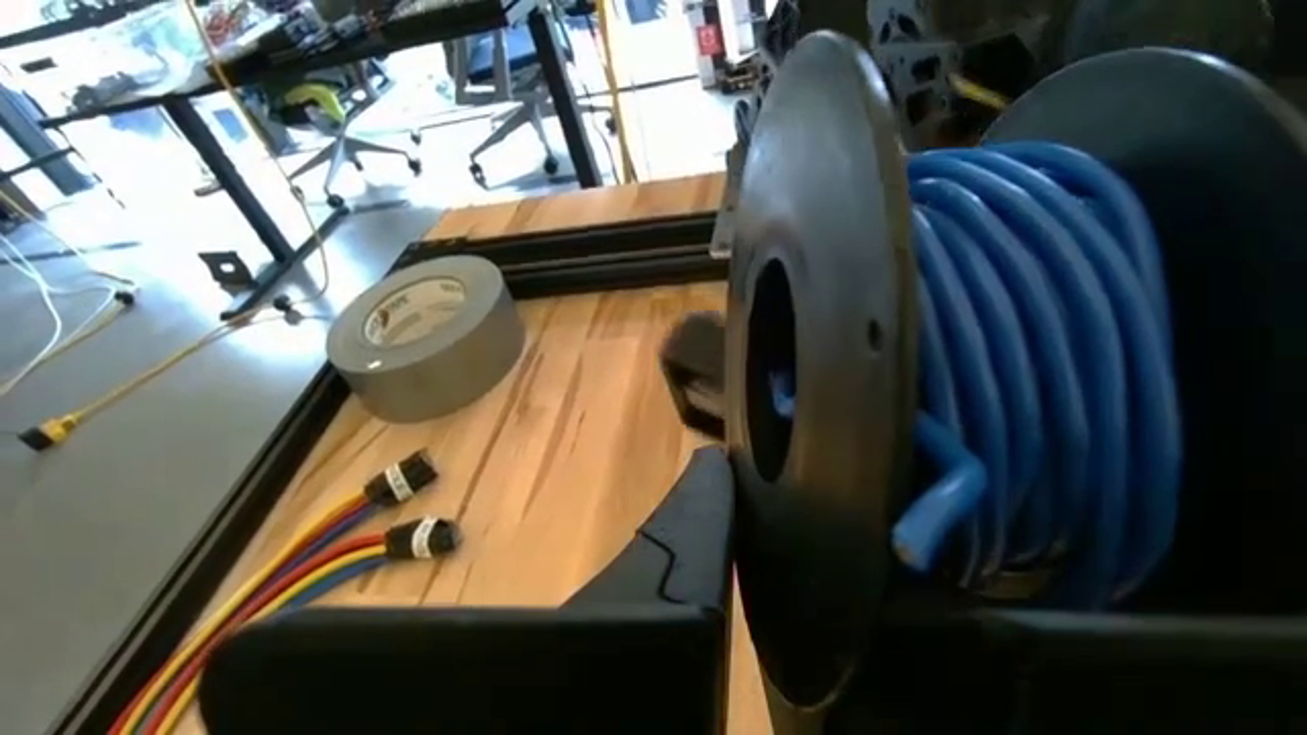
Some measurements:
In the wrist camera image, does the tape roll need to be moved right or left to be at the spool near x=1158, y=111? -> Right.
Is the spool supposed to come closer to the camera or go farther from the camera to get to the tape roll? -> Farther.
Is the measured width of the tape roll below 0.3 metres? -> Yes.
